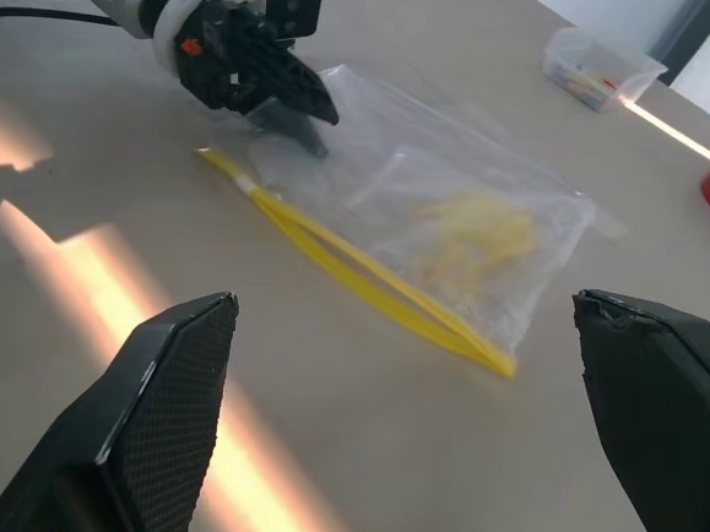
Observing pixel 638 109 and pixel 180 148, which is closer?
pixel 180 148

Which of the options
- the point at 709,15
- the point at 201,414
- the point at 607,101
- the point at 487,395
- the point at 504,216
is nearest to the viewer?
the point at 201,414

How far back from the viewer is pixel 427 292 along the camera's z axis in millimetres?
255

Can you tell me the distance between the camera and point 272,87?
0.936 feet

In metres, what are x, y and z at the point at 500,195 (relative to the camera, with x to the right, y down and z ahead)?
(0.101, -0.049, 0.330)

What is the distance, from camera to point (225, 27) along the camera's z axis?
0.875 ft

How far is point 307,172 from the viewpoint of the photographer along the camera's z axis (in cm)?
29.2

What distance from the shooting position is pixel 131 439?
5.9cm

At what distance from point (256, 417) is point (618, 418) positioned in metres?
0.143

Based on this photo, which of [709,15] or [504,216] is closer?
[504,216]

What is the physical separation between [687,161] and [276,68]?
0.436m

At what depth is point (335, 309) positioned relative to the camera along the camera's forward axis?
0.239m

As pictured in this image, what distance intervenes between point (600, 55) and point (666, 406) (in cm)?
59.1

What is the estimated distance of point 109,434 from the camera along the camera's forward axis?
0.057 meters

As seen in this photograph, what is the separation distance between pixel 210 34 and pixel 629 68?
0.478 meters

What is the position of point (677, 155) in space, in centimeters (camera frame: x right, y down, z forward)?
(33.1, -11.4, 48.3)

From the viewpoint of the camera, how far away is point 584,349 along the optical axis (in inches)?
3.68

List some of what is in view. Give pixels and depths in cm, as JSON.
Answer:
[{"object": "bag", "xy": [464, 223], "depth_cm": 29.9}]
